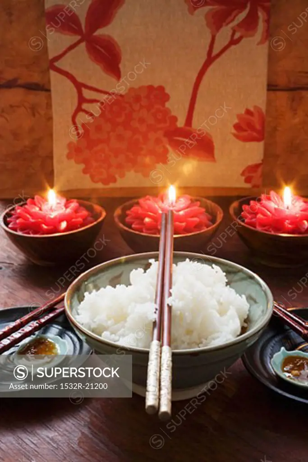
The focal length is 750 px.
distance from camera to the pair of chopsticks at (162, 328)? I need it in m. about 0.512 metres
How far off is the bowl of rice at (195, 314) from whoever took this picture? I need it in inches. about 21.5 inches
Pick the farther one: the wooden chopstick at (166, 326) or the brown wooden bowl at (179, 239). the brown wooden bowl
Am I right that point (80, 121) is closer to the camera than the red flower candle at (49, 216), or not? no
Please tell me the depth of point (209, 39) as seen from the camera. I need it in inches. about 34.5 inches
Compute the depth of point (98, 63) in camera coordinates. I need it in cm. about 89.1 centimetres
